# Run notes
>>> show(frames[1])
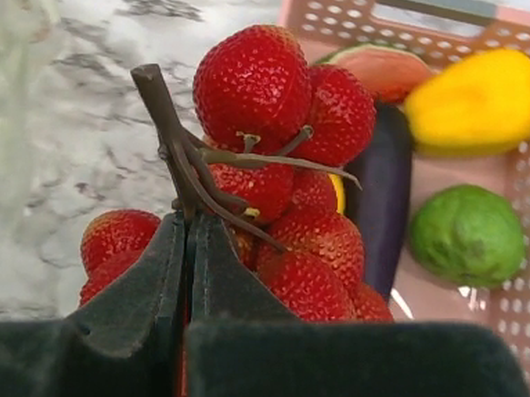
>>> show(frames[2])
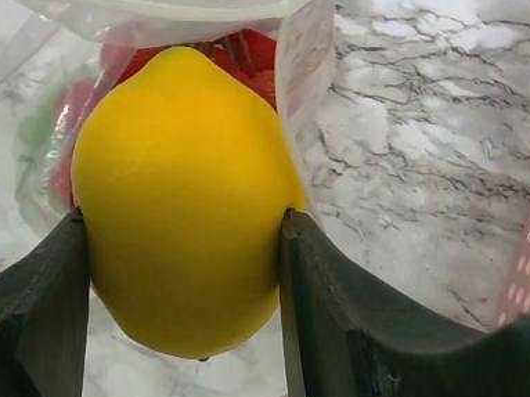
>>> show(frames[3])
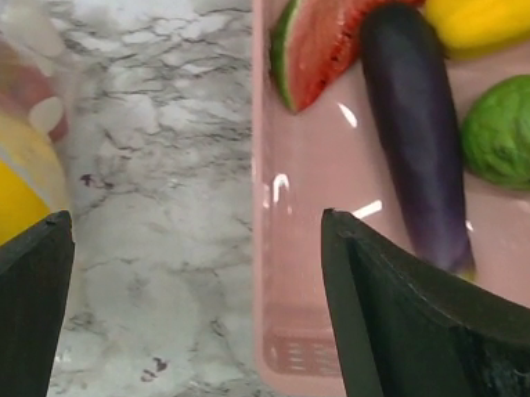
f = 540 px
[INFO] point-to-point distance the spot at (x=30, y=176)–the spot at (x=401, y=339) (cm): 19.3
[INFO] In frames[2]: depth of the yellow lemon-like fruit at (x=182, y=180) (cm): 12.8
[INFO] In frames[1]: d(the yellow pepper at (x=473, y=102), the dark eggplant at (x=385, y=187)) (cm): 8.5
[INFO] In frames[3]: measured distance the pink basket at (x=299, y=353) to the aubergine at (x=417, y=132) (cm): 14.6
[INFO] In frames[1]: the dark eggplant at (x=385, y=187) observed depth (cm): 38.6
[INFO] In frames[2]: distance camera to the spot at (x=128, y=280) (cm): 13.3
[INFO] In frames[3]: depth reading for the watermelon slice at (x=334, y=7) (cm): 35.0
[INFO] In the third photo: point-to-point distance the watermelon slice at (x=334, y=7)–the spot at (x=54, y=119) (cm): 19.1
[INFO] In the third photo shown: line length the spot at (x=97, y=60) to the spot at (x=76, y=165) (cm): 7.9
